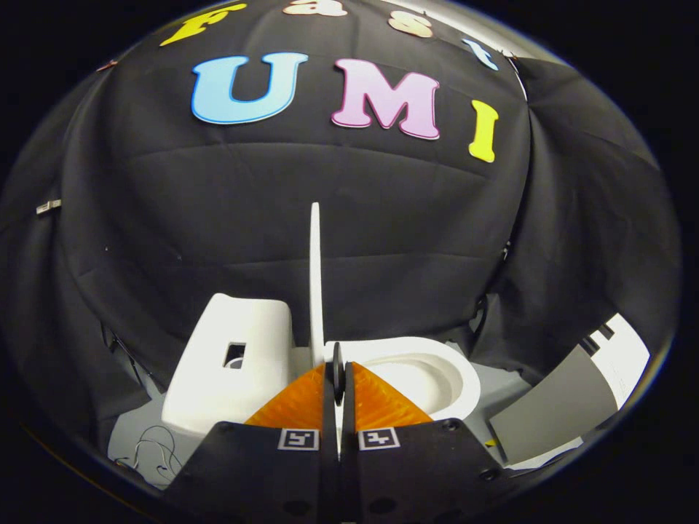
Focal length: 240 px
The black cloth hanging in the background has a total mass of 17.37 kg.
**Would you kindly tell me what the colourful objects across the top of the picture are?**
They are cut-out letters spelling "Fast UMI".

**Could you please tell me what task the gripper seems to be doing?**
Moving a toilet lid or seat

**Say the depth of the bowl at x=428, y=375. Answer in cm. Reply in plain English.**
The bowl at x=428, y=375 sits about 63 cm away.

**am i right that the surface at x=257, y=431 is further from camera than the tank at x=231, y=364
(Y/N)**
N.

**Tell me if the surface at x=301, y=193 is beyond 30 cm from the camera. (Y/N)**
Y.

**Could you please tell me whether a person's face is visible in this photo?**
No, it isn't.

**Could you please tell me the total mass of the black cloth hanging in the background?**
The black cloth has a total mass of 17.37 kg.

